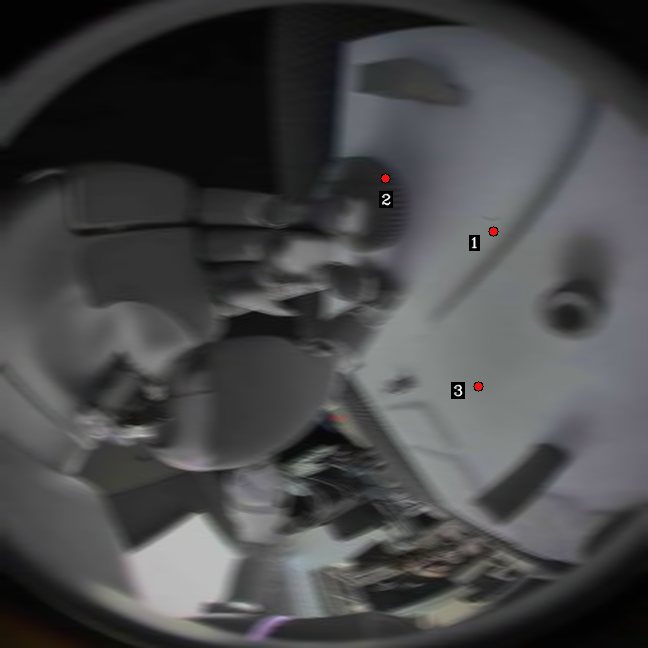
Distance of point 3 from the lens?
7.9 cm
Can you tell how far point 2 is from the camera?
7.5 cm
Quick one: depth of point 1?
5.4 cm
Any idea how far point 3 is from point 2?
11.5 cm
